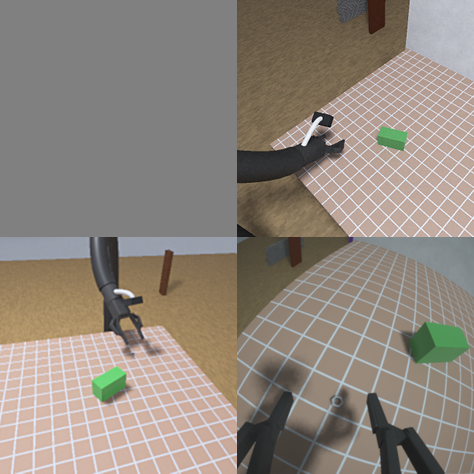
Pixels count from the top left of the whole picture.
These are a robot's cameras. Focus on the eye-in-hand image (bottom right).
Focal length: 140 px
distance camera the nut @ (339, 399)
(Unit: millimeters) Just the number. 164
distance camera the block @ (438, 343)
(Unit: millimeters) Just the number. 171
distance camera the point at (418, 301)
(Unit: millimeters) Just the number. 301
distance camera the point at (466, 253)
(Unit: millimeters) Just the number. 330
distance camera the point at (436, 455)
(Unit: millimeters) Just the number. 149
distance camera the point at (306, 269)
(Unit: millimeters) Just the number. 1521
